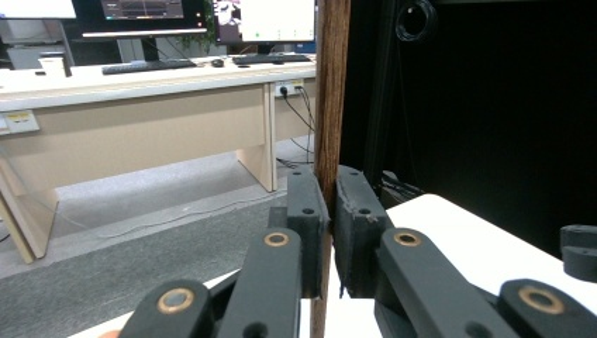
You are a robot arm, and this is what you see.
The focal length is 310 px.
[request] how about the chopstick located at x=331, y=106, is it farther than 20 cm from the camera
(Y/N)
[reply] N
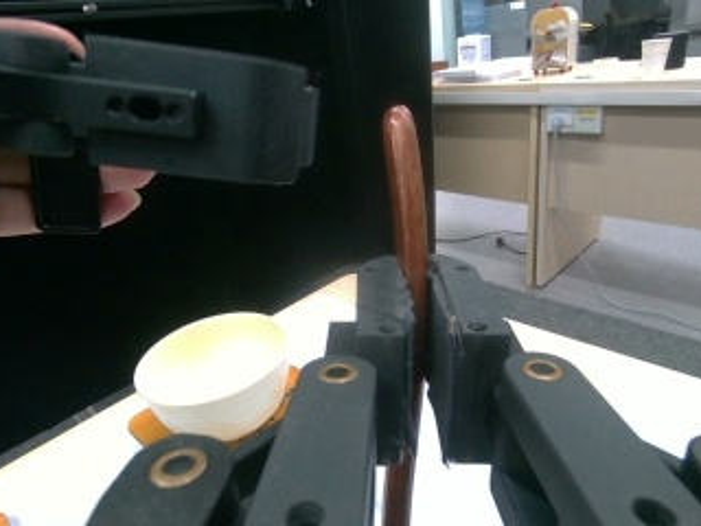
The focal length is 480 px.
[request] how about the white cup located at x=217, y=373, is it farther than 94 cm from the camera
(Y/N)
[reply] N
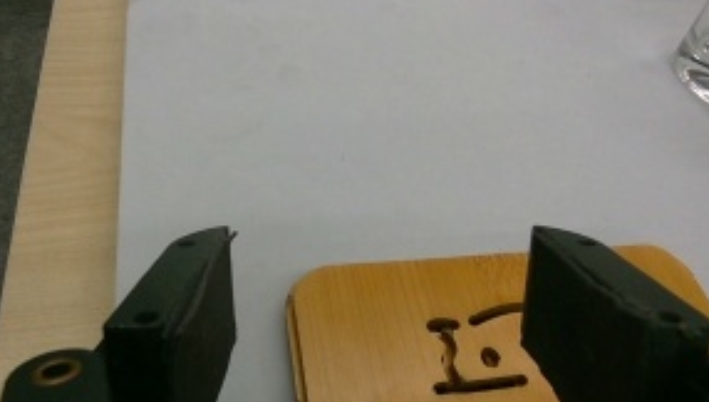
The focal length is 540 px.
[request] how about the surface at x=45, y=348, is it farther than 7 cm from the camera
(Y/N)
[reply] Y
